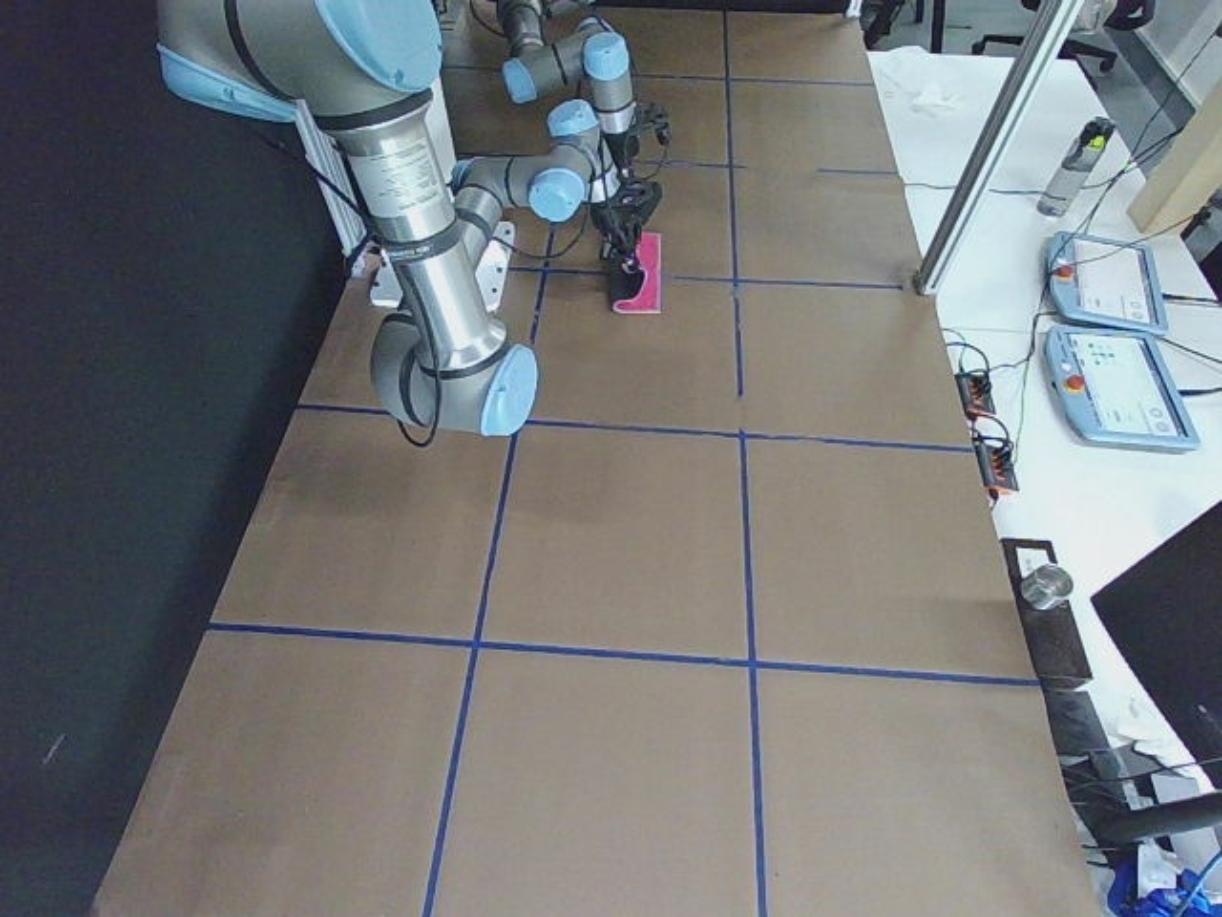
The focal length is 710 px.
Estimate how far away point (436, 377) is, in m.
0.844
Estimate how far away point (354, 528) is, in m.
1.133
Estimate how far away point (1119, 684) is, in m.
1.087
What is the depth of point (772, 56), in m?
2.007
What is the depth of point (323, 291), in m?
1.554
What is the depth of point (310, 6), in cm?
57.8
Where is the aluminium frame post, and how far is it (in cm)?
(993, 169), 118.5 cm
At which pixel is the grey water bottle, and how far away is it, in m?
(1085, 151), 1.656 m
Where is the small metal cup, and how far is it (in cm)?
(1041, 587), 108.3 cm
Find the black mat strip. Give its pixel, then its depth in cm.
(1060, 656), 105.2 cm
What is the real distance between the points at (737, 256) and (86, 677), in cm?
132.8
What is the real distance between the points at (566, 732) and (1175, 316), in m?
1.579
